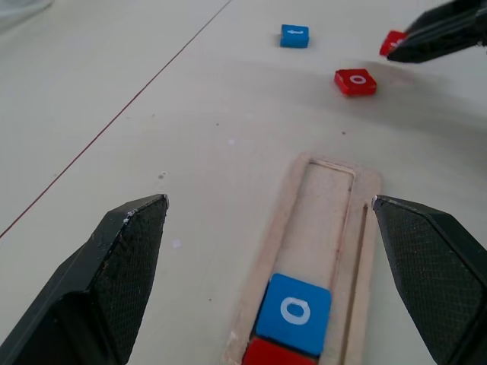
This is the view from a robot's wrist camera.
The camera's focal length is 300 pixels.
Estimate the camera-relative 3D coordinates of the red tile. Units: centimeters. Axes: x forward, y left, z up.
(26.8, -10.2, 9.1)
